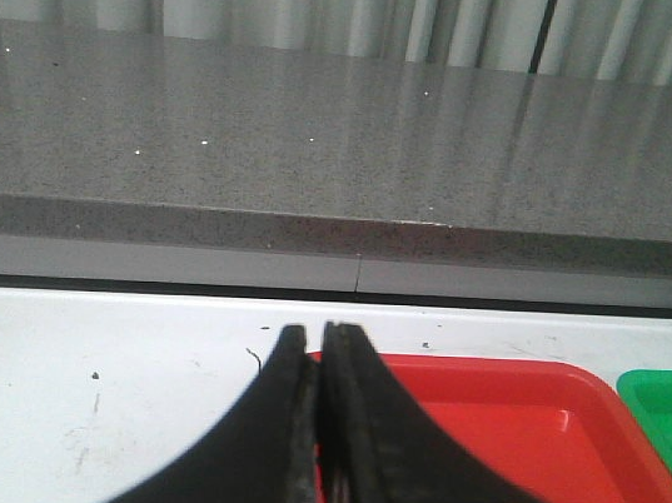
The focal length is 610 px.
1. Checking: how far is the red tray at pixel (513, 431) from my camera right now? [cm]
roughly 48.3 cm
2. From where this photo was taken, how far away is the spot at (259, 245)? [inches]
roughly 22.4 in
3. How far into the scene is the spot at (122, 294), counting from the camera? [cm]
roughly 57.8 cm
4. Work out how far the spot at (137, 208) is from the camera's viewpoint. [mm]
roughly 536 mm
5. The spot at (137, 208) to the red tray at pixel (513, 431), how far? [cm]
roughly 36.1 cm
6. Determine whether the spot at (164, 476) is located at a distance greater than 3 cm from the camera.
yes
